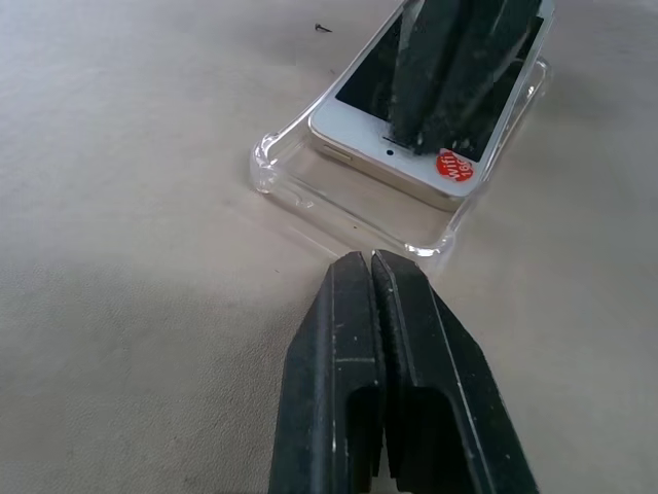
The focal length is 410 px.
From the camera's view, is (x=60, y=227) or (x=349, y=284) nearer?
(x=349, y=284)

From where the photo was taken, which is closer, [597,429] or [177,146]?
[597,429]

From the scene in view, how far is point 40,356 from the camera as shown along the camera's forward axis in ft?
0.29

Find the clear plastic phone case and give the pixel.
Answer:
[298,175]

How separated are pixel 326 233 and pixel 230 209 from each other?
0.03 meters

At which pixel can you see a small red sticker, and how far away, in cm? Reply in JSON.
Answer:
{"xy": [457, 166], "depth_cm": 11.4}

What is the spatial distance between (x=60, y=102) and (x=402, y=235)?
0.12 metres

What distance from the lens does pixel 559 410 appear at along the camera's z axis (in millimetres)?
90

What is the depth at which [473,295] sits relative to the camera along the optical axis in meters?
0.10

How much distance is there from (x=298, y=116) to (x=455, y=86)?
4.9 cm

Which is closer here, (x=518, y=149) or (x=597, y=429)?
(x=597, y=429)

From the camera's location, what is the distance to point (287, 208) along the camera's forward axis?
4.50 inches

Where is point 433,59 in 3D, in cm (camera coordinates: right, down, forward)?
(2.7, -5.0, 10.6)

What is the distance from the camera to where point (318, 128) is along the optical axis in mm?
119

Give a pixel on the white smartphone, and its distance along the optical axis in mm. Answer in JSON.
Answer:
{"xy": [362, 140], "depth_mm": 117}

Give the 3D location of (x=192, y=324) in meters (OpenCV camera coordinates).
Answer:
(-0.032, 0.018, 0.094)

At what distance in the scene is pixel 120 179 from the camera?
0.383 feet

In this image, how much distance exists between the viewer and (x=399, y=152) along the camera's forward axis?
0.379ft

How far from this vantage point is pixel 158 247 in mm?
106

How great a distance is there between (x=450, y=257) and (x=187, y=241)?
71 mm
